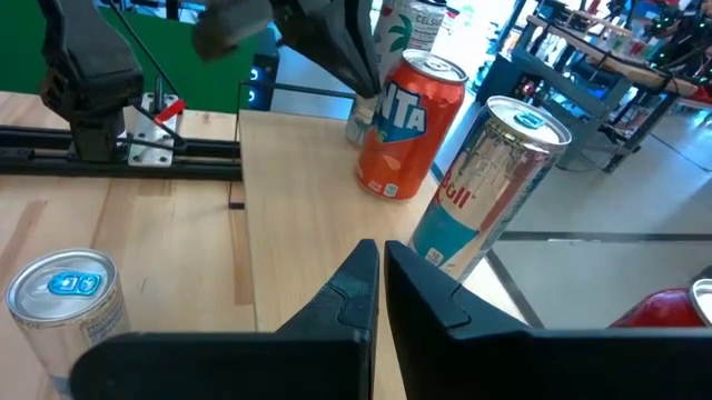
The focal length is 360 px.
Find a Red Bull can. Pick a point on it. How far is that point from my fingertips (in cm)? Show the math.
Where the fingertips would meet: pixel (390, 258), depth ≈ 10.9 cm
Red Bull can: pixel (517, 139), depth ≈ 19.4 cm
Forward = object depth - fingertip depth = 19.4 - 10.9 = 8.5 cm
Right of the fingertips ≈ 7.7 cm
Down from the fingertips ≈ -4.9 cm
Straight-line distance = √(forward² + right² + down²) = √(8.5² + 7.7² + (-4.9)²) = 12.5 cm
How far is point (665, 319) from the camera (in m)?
0.14
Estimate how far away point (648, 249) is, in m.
2.32
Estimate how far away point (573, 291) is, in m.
1.82
